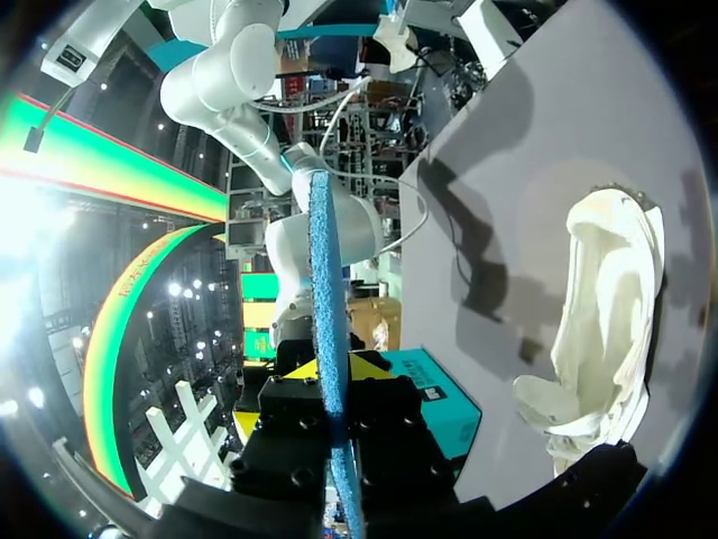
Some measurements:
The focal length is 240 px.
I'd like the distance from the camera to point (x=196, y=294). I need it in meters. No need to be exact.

5.7 metres

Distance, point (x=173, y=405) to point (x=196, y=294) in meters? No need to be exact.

3.2 metres

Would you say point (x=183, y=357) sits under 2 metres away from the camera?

no

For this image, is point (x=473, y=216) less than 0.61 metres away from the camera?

yes

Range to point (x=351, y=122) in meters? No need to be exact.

2.3 metres

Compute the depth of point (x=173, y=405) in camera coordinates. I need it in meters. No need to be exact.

3.8 metres

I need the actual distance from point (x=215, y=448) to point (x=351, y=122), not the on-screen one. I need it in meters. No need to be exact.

7.3 metres

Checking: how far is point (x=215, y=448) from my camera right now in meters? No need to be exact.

4.0 metres

